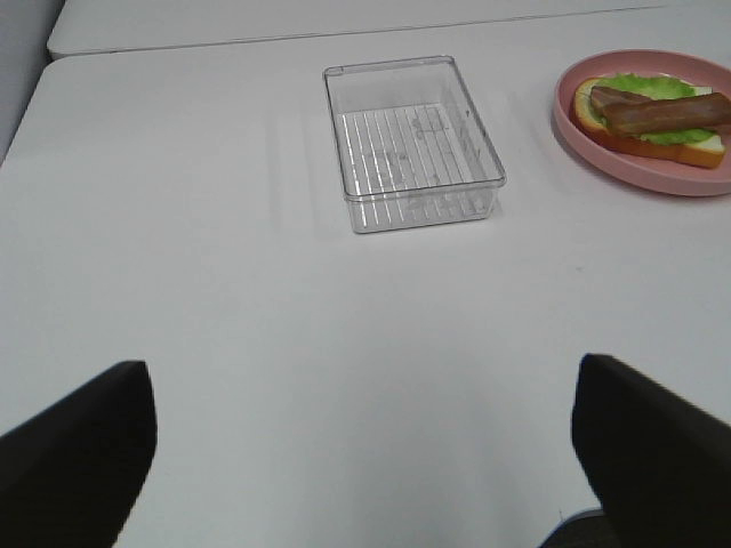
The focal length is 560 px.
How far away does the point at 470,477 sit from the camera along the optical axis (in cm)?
34.9

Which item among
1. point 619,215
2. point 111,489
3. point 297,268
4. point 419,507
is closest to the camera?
point 111,489

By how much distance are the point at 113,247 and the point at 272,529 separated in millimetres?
271

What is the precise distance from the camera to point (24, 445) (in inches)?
3.28

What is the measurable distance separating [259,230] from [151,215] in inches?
3.92

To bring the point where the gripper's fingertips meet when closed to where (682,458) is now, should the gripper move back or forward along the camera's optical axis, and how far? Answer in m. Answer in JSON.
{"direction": "back", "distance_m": 0.035}

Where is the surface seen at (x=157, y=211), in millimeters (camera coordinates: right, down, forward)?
(-184, -33, 504)

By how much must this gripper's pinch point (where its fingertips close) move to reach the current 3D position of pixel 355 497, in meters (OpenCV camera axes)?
(-0.005, 0.118, 0.222)

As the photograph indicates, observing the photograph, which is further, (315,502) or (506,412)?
(506,412)

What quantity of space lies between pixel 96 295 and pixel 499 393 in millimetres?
314

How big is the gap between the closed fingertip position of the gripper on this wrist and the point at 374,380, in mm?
279

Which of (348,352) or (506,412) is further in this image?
(348,352)

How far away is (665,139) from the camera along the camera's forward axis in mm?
514

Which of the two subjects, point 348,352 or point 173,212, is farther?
point 173,212

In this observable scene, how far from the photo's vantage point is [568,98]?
1.892 feet

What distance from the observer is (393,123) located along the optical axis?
0.582 metres

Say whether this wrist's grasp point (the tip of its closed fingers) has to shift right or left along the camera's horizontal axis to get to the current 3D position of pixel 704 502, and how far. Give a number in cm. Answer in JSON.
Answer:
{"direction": "right", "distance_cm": 4.8}

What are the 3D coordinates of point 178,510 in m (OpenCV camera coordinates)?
(-0.110, 0.157, 0.339)

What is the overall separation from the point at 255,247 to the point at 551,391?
0.256 metres

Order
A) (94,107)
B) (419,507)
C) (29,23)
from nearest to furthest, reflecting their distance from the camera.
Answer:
1. (419,507)
2. (94,107)
3. (29,23)

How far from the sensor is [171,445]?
0.366 m

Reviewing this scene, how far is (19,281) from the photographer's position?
1.491ft

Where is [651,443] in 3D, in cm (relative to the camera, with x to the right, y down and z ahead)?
(4.7, 3.2, 9.4)

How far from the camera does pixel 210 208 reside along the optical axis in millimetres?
506

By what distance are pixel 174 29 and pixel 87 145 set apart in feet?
0.746

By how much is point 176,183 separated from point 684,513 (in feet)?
1.660

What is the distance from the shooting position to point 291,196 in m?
0.514
